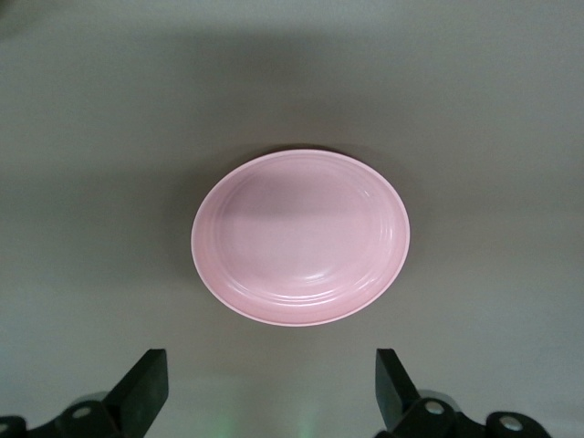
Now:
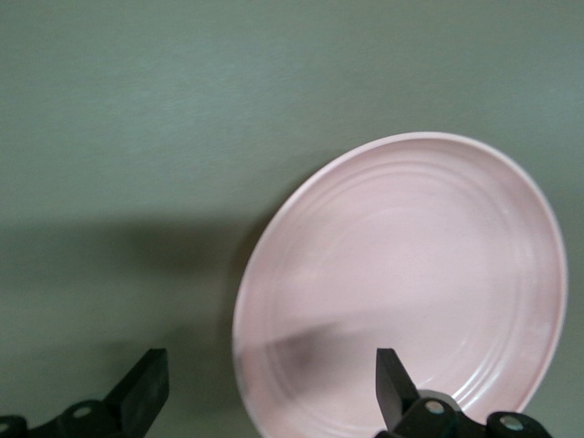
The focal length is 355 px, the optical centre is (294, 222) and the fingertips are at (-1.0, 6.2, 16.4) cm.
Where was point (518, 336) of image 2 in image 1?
[389, 255]
